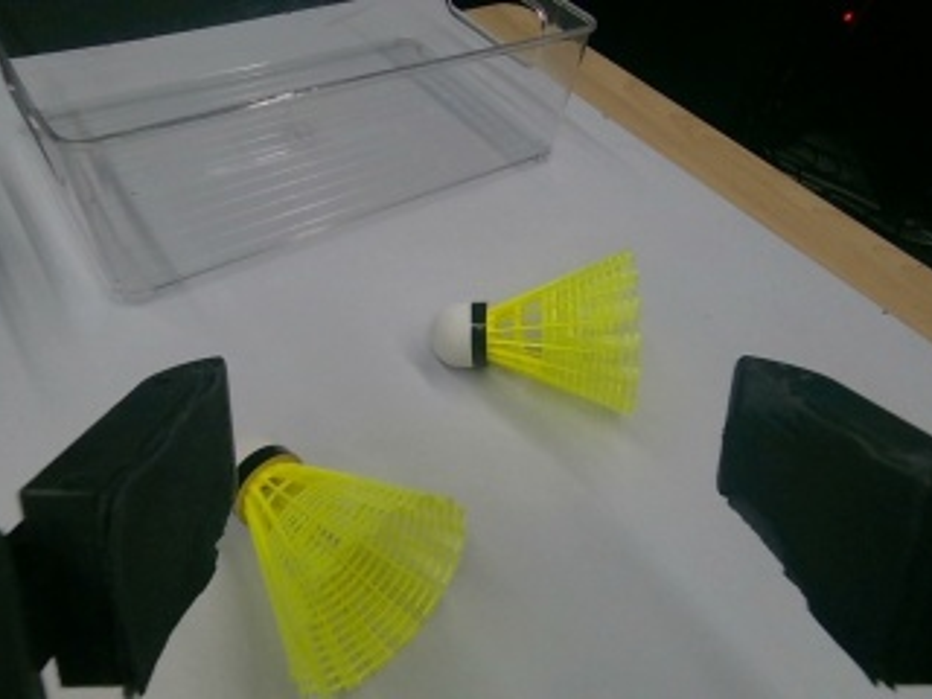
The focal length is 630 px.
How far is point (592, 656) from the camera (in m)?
0.197
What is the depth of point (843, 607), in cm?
7.4
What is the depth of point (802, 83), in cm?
157.2
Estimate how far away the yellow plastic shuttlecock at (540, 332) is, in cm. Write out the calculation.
True size ≈ 7.8 cm
Edges: (432, 332), (636, 332)
Apparent size = 636 - 432 = 204 px
Distance from the camera = focal length × true size / apparent size = 630 × 7.8 / 204 = 24.1 cm
